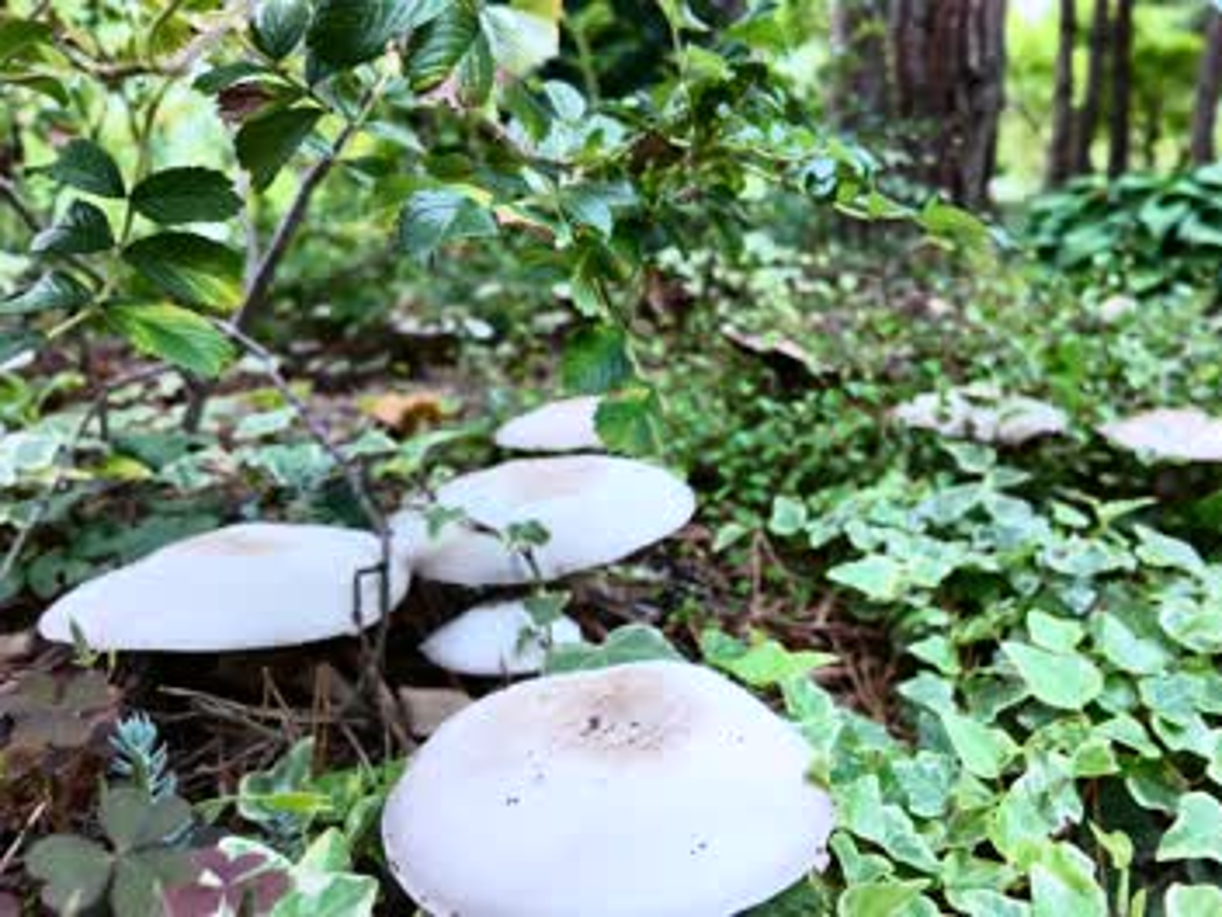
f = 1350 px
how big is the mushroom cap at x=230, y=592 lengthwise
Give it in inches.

4.6 inches

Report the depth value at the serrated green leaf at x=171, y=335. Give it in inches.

14.2 inches

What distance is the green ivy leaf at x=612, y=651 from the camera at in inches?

17.3 inches

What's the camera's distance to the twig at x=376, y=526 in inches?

17.8 inches

